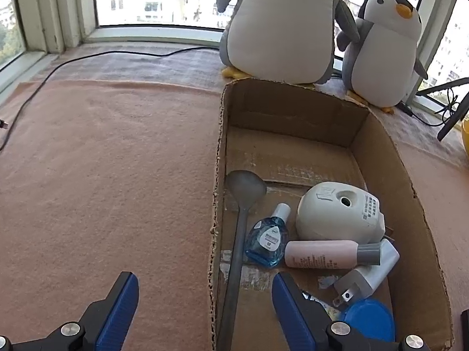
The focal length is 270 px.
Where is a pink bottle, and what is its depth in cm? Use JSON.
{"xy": [342, 254], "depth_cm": 16.2}
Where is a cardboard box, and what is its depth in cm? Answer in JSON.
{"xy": [301, 138], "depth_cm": 28.8}
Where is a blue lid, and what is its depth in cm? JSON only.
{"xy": [369, 315], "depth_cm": 14.8}
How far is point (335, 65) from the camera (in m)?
0.420
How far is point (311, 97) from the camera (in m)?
0.250
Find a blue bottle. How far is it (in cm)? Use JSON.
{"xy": [267, 240], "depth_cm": 19.2}
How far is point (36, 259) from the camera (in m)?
0.186
